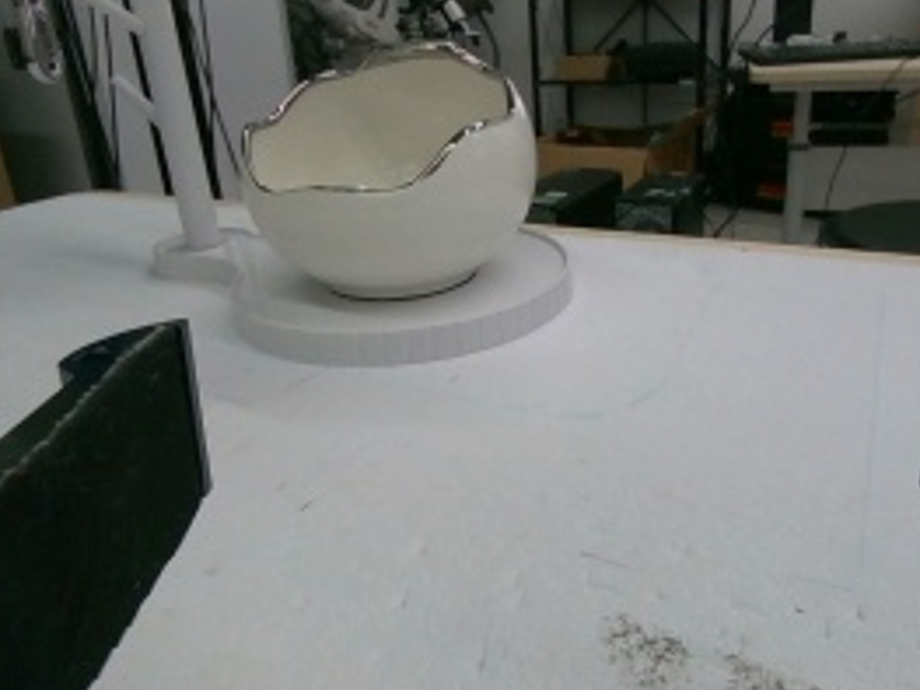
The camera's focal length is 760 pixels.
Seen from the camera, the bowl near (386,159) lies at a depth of 0.395 metres.
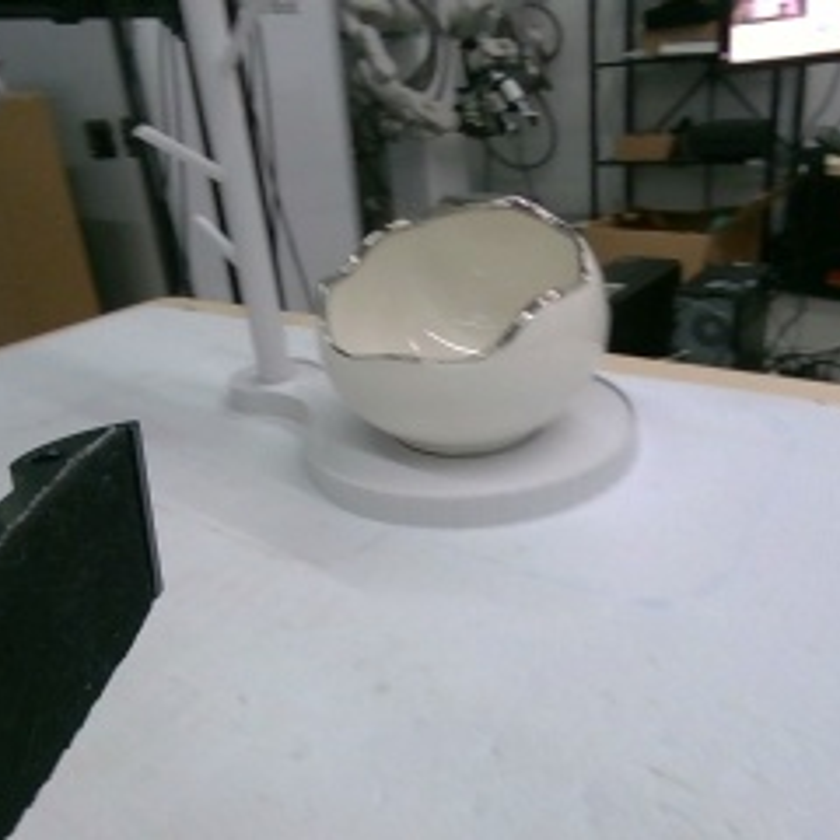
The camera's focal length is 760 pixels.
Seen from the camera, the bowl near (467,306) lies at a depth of 0.399 metres.
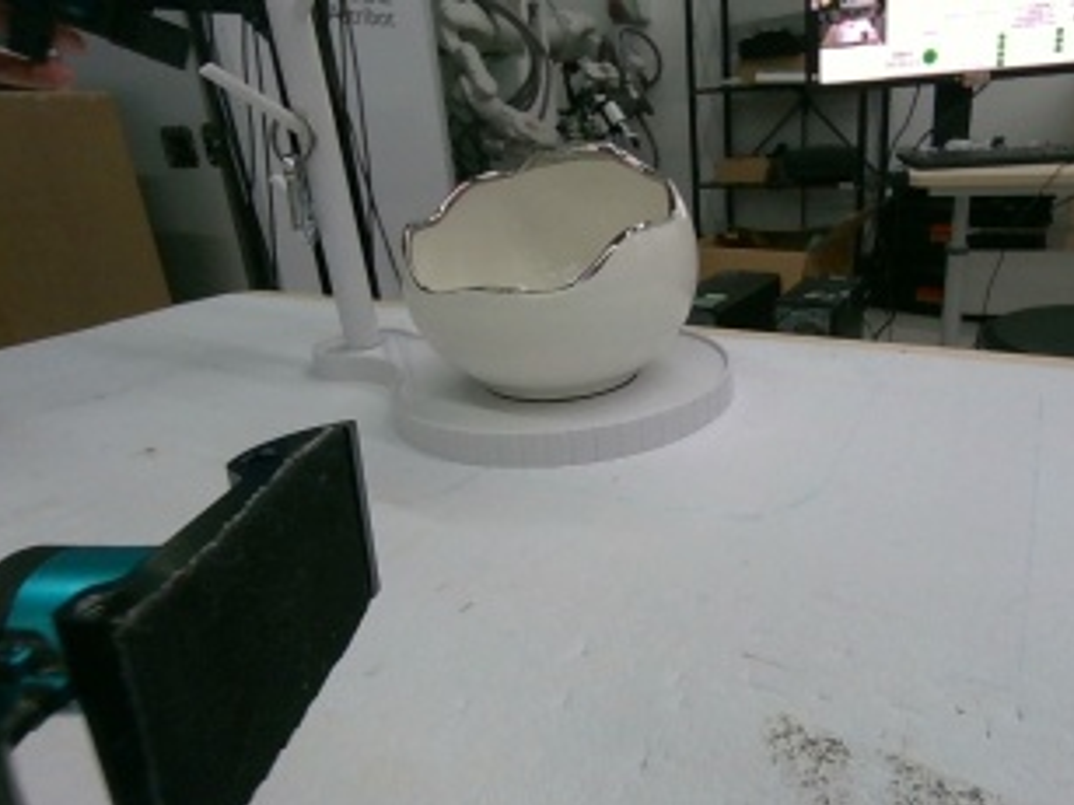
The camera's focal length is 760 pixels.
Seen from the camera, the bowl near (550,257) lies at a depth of 0.395 metres.
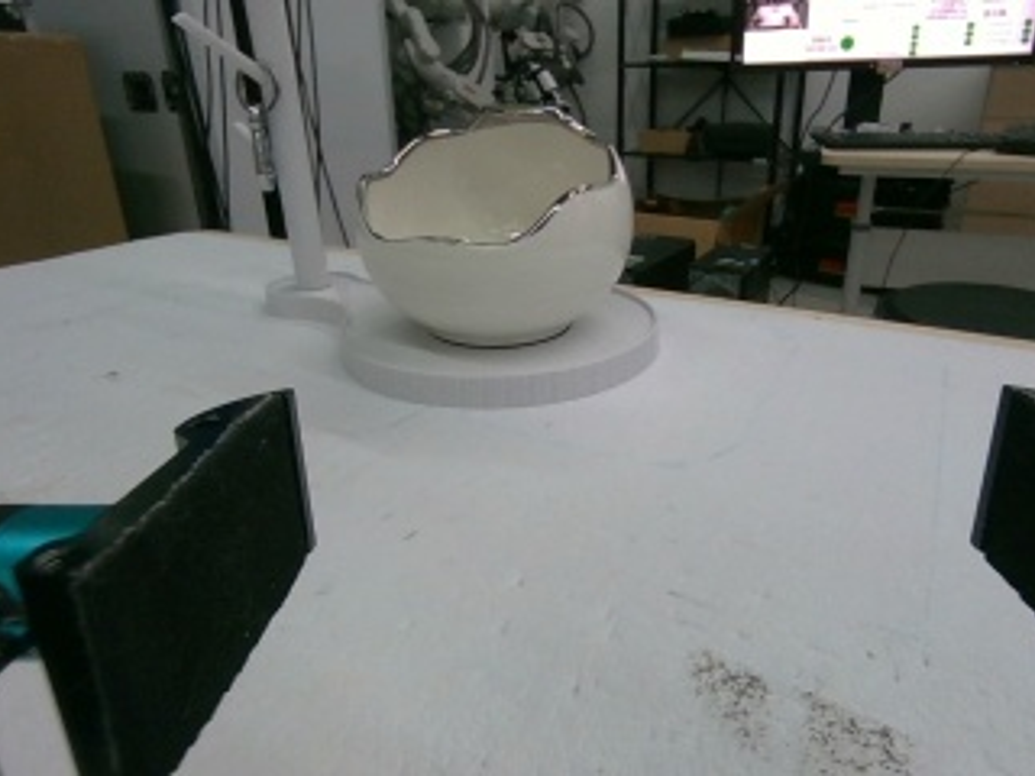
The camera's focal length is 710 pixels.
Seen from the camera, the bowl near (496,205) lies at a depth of 0.388 metres.
